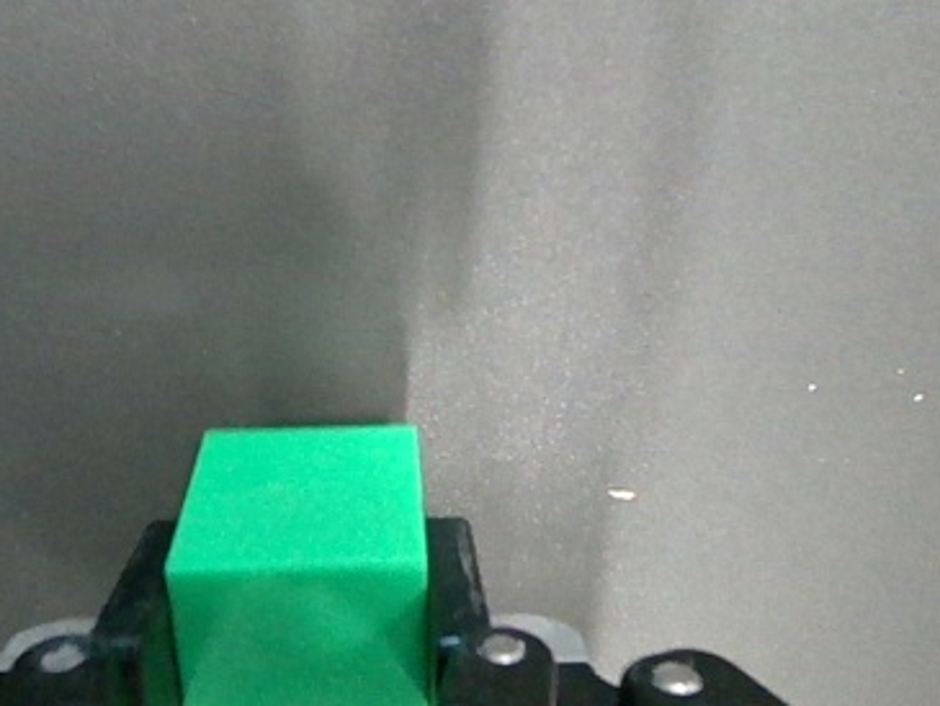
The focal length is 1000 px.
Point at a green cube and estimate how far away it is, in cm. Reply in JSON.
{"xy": [300, 593], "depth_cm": 13.6}
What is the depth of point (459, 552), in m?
0.14
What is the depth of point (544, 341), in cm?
17.8
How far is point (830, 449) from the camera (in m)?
0.19
